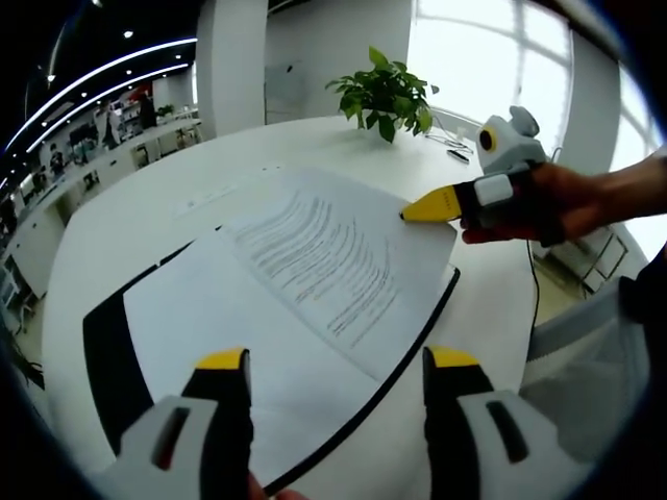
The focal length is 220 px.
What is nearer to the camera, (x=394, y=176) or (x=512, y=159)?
(x=512, y=159)

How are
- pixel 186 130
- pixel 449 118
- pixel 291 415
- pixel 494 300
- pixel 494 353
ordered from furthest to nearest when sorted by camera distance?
pixel 186 130
pixel 449 118
pixel 494 300
pixel 494 353
pixel 291 415

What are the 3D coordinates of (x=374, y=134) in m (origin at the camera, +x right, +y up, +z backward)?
(0.139, 0.415, -0.707)

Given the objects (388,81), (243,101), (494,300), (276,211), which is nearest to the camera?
(494,300)

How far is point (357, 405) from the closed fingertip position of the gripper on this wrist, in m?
0.08

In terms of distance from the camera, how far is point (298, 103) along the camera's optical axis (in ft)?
8.60

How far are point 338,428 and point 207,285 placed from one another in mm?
206

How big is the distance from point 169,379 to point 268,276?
0.17m

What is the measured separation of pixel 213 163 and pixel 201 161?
0.06 metres

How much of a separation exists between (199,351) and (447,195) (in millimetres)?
267

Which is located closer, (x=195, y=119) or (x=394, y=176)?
(x=394, y=176)

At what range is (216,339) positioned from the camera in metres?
0.18

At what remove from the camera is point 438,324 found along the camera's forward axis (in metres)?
0.22

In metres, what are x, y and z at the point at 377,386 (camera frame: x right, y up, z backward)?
(0.035, -0.116, -0.158)

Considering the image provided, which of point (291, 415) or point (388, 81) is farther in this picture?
point (388, 81)

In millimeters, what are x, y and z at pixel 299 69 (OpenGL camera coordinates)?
(-508, 2514, -2256)

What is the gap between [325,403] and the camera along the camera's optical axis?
0.15 m

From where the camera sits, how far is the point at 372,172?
0.51 m

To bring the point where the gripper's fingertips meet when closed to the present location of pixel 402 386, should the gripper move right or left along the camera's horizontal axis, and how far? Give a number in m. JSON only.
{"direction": "right", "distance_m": 0.057}

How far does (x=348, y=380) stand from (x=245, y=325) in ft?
0.36

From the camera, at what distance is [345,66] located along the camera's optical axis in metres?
1.96

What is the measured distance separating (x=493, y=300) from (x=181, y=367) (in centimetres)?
38.0

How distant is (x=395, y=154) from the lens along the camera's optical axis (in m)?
0.66

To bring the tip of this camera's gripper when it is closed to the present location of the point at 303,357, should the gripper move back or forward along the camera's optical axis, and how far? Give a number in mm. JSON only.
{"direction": "forward", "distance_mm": 61}

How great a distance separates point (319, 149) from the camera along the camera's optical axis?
2.084ft

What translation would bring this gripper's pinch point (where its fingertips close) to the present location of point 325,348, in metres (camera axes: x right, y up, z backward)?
(-0.013, -0.030, -0.068)

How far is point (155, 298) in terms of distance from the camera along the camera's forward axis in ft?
0.67
